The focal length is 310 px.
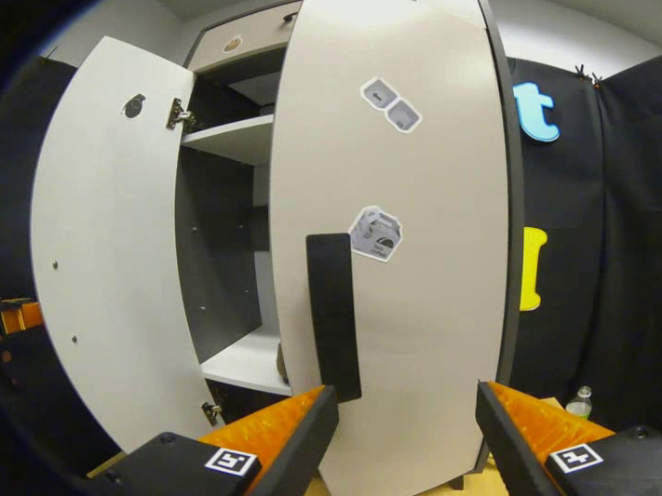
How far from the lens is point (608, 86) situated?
664 millimetres

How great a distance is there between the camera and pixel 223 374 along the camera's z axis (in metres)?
0.455

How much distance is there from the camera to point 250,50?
37.6cm

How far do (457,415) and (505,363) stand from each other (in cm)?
10.0

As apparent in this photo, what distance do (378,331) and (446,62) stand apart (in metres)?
0.354

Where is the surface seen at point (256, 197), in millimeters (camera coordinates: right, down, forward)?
(-190, -140, 721)

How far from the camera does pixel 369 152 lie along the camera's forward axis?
266mm

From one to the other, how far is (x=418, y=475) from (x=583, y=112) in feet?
4.844

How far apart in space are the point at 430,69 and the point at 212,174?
45.1 centimetres

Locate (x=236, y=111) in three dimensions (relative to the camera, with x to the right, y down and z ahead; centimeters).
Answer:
(-22.8, -33.7, 57.8)

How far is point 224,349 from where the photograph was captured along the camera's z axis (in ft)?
1.865

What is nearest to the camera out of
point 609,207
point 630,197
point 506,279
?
point 506,279

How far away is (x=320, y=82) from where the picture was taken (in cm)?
25.0

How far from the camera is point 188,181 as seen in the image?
1.574 ft

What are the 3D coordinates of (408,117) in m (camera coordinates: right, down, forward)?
(0.071, -0.151, 0.269)

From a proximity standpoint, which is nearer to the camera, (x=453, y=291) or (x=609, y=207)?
(x=453, y=291)

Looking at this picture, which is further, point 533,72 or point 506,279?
point 533,72

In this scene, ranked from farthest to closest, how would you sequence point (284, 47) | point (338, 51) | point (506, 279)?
point (284, 47)
point (506, 279)
point (338, 51)

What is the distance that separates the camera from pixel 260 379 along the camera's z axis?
0.445 meters

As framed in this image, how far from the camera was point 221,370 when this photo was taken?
468 mm

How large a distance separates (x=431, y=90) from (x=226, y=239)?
50.5cm

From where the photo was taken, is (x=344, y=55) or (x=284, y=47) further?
(x=284, y=47)

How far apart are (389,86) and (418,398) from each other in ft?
1.282
